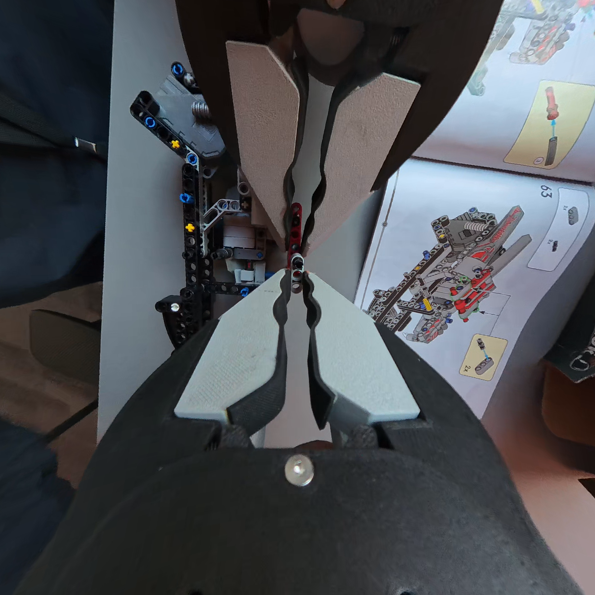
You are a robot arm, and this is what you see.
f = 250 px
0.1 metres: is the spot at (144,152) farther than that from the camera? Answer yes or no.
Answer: Yes.
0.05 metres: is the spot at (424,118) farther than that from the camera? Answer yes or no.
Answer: Yes.
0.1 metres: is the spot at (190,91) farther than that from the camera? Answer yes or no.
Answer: Yes.
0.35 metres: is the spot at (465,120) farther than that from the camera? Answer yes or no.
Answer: No.
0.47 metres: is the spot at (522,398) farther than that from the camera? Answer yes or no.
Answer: No.
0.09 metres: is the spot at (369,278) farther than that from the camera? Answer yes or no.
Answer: Yes.
